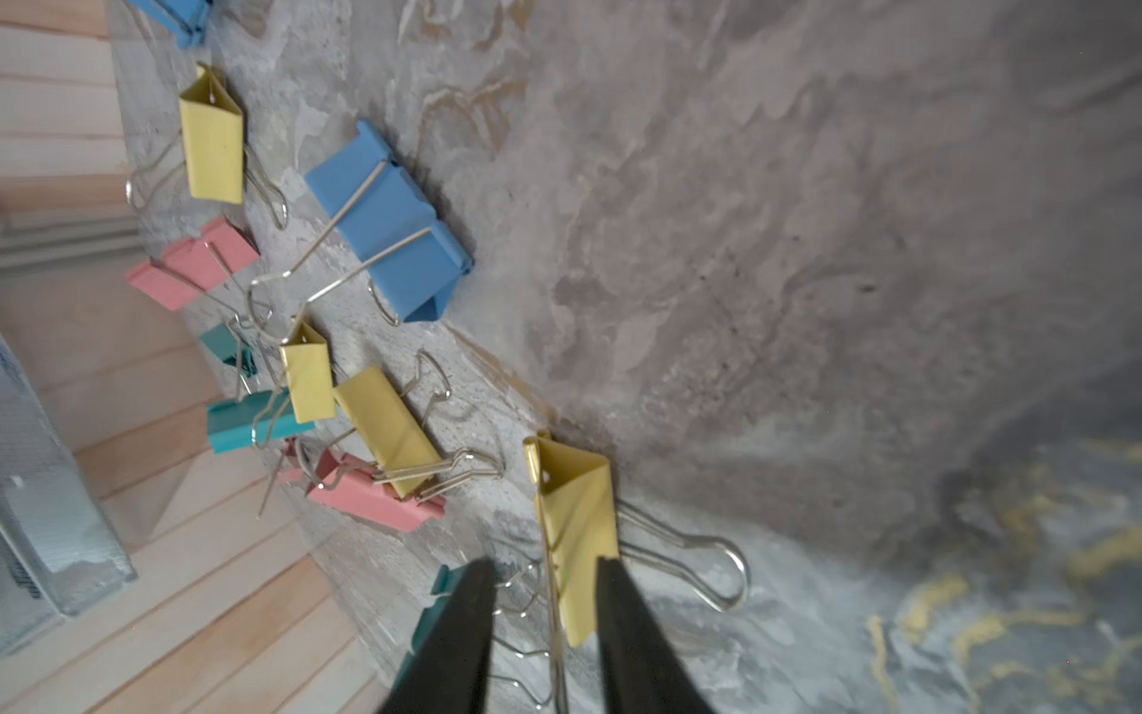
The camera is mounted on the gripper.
How long do you think the yellow binder clip at column 307, row 350 is?
~4.9 cm

Kindly provide the distance between the pink clip at column 366, row 499 and the blue clip at column 418, row 273.
~9.9 cm

The yellow binder clip at column 307, row 350: how wide?
~2.2 cm

